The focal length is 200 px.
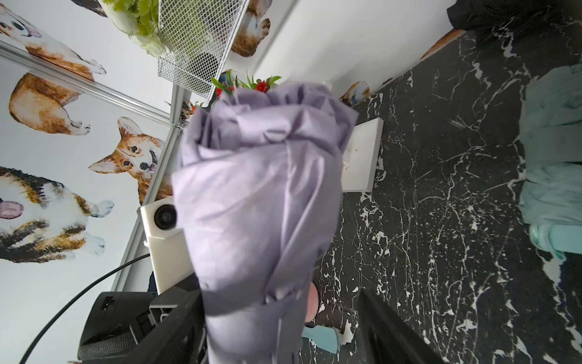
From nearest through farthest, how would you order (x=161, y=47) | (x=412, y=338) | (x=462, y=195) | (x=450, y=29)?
(x=412, y=338) < (x=462, y=195) < (x=161, y=47) < (x=450, y=29)

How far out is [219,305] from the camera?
7.5 cm

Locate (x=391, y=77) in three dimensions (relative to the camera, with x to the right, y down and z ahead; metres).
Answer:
(0.257, -0.234, 0.479)

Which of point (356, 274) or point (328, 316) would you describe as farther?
point (328, 316)

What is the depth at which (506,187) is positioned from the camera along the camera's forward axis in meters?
0.247

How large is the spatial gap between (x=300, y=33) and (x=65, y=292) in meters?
0.878

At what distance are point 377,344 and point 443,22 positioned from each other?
0.499 m

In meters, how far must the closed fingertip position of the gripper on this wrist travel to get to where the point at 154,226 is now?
0.139

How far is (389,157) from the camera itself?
40.1cm

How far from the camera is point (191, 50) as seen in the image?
1.164 ft

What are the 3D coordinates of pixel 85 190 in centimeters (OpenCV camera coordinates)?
(-60.8, 1.8, 62.8)

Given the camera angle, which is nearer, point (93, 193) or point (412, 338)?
point (412, 338)

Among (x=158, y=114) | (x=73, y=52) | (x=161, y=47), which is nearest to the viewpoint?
(x=161, y=47)

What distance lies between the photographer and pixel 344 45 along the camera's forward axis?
0.431 meters

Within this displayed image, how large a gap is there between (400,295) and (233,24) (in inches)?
17.98

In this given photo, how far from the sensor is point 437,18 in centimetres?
36.0

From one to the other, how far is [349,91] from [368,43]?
4.88 inches

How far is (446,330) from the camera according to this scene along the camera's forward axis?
0.257m

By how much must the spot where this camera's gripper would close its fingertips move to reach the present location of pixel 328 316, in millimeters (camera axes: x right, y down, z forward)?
(94, 203, 325)

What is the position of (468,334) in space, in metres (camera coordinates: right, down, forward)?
(0.219, 0.164, 0.239)

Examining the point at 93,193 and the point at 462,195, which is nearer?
the point at 462,195

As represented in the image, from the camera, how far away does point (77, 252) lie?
595mm

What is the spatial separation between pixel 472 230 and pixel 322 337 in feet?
1.004

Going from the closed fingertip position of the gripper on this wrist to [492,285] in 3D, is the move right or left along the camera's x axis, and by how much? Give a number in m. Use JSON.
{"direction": "right", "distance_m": 0.241}

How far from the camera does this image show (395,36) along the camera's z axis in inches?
15.66

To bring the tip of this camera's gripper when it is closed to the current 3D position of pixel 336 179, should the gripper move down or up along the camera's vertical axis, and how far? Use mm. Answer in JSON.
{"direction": "up", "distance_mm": 52}

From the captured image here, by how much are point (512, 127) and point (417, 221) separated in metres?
0.158
